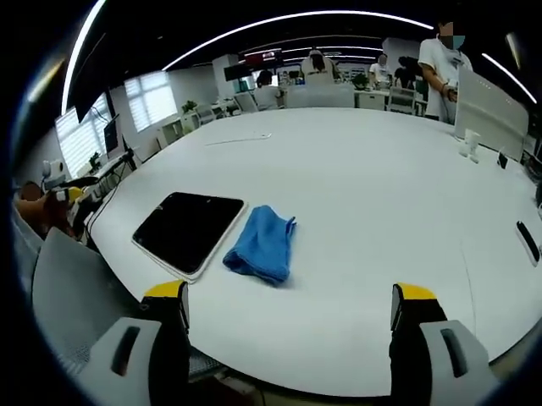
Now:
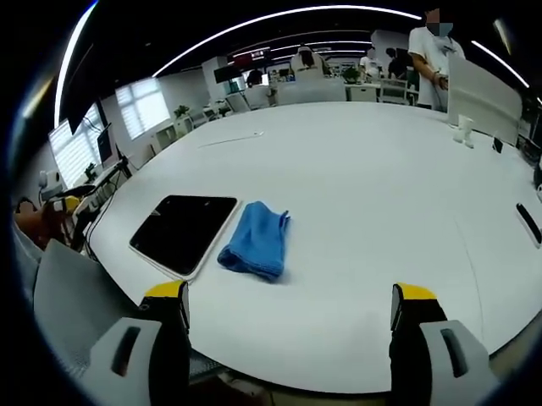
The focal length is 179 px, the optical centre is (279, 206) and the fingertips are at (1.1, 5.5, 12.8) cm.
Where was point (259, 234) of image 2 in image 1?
[265, 236]
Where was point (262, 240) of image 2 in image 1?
[268, 242]
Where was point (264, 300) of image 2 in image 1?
[267, 303]
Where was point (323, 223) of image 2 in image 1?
[328, 230]
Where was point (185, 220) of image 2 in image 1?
[190, 218]
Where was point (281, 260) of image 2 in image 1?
[286, 265]
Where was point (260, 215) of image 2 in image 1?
[267, 219]
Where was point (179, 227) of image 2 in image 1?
[184, 225]
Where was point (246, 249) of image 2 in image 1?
[252, 253]
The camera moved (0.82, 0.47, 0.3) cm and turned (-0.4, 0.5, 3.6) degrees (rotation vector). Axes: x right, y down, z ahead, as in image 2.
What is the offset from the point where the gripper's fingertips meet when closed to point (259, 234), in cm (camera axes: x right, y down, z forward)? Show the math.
Match in image 1: (265, 236)
Lens distortion: small
Without the rotation = (265, 236) rotated by (0.4, -0.5, -3.6) degrees = (265, 236)
Shift in x = 265 - 259 = 6 px, too small to triangulate
Estimated depth: about 21.3 cm
Right of the camera: about -2.4 cm
Down from the camera: about 3.5 cm
Offset = (right, down, depth) - fingertips = (-2.4, 3.5, 21.3) - (1.1, 5.5, 12.8) = (-3.5, -2.0, 8.5) cm
Between the fingers? no
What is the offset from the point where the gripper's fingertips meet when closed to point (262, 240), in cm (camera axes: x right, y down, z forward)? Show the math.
Match in image 1: (268, 242)
Lens distortion: small
Without the rotation = (268, 242) rotated by (0.4, -0.5, -3.6) degrees = (269, 241)
Shift in x = 269 - 262 = 7 px, too small to triangulate
Estimated depth: about 20.6 cm
Right of the camera: about -2.1 cm
Down from the camera: about 4.1 cm
Offset = (right, down, depth) - fingertips = (-2.1, 4.1, 20.6) - (1.1, 5.5, 12.8) = (-3.2, -1.4, 7.8) cm
Between the fingers? no
